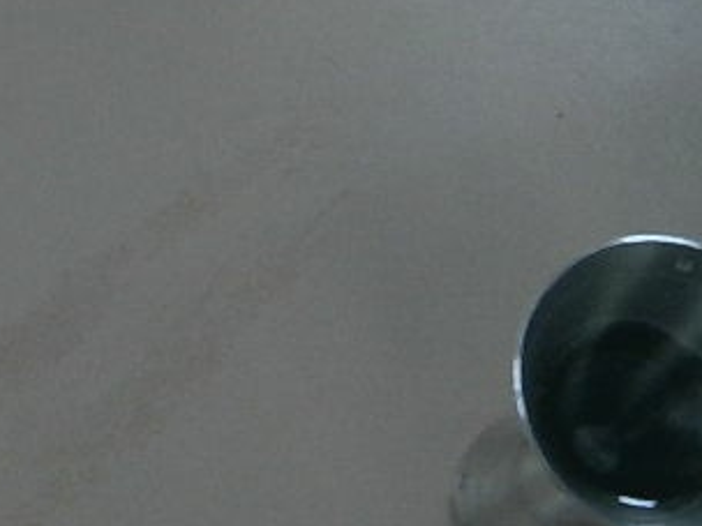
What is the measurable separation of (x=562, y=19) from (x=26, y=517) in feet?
0.661

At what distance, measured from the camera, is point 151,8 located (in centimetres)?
31.6

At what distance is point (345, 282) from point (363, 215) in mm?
20

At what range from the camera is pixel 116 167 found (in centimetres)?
29.8

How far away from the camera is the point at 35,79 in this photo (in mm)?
307

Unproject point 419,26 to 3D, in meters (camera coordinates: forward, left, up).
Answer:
(0.317, -0.020, 0.071)

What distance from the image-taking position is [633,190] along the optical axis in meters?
0.300

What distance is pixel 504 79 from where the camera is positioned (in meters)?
0.311

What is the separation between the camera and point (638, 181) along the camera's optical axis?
30.1 centimetres

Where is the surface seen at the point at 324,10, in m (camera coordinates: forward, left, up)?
(0.317, 0.008, 0.076)

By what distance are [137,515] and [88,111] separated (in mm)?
112

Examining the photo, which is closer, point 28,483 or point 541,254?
point 28,483

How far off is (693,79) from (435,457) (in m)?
0.137

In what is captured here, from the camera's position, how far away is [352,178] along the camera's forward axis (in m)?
0.299

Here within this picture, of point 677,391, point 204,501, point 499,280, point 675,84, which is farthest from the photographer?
point 675,84

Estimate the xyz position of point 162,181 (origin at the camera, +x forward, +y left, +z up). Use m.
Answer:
(0.297, 0.052, 0.023)

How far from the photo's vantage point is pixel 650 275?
0.572 ft

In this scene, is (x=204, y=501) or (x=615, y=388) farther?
(x=204, y=501)

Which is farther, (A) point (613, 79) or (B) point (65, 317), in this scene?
(A) point (613, 79)

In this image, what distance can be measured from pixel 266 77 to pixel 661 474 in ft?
0.556

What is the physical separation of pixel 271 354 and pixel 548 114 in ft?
0.347

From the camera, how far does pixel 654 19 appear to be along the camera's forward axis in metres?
0.320

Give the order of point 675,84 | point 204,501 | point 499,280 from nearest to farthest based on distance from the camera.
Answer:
point 204,501 → point 499,280 → point 675,84
